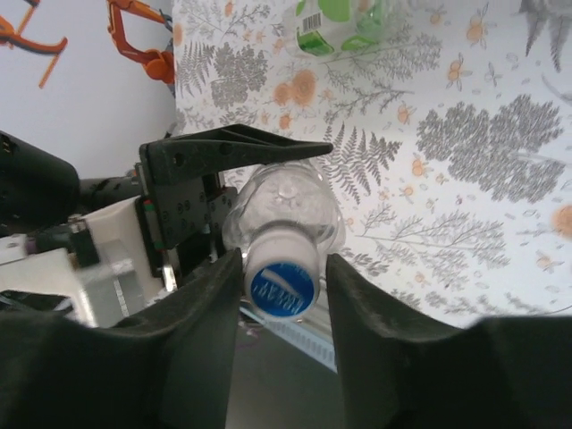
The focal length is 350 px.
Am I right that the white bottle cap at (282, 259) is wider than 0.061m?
no
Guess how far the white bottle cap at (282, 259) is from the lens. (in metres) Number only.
0.129
